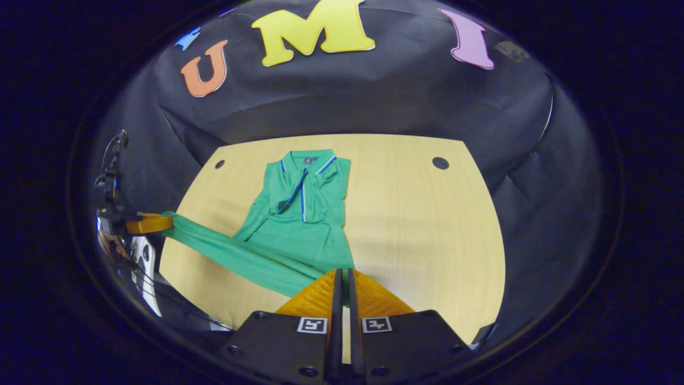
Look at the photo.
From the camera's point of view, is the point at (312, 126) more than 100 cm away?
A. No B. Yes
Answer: A
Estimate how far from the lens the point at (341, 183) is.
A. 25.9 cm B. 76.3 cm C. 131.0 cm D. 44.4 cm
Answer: D
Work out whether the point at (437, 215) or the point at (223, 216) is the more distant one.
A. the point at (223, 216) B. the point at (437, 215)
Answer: A
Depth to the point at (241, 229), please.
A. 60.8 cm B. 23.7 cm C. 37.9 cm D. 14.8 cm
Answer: C
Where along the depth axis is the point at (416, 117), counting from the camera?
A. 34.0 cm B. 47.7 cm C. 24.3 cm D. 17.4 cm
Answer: B
